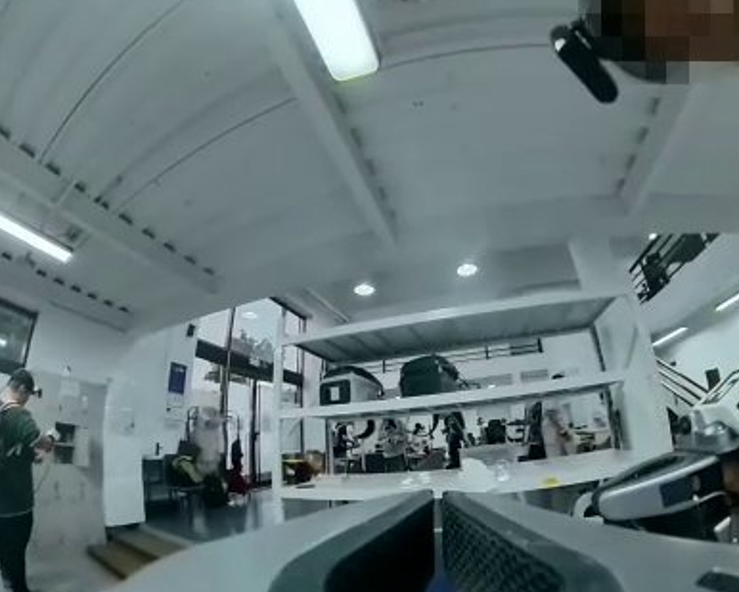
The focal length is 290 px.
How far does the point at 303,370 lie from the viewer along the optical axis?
7.915 metres

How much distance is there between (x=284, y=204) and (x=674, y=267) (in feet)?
20.169

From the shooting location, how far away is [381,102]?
151.2 centimetres

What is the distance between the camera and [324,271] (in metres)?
2.644

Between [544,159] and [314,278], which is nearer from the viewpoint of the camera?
[544,159]

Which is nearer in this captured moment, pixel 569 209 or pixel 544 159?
pixel 544 159

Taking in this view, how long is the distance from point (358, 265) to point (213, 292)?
1.614 meters

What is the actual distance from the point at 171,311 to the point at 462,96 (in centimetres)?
370.1

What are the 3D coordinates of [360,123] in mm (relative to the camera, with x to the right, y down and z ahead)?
(-79, -1005, 1639)

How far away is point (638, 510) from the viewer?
0.409 feet

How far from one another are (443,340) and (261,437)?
18.169ft

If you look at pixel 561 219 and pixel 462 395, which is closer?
pixel 462 395

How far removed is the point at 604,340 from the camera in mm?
1476

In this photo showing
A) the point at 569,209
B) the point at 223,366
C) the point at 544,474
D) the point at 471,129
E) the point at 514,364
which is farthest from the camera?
the point at 514,364

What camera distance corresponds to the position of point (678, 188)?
1.573 m

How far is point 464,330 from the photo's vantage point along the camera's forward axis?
65.12 inches

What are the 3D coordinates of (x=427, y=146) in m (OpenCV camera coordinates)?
(0.334, -0.956, 1.759)

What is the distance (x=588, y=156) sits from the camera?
62.90 inches

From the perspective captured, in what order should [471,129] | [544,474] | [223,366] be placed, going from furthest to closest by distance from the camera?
[223,366]
[471,129]
[544,474]

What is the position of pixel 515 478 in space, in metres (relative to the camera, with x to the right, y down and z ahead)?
(0.653, 0.828, 1.031)

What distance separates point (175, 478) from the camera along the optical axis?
3022 mm

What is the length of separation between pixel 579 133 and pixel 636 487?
6.940ft

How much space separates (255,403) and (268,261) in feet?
14.023
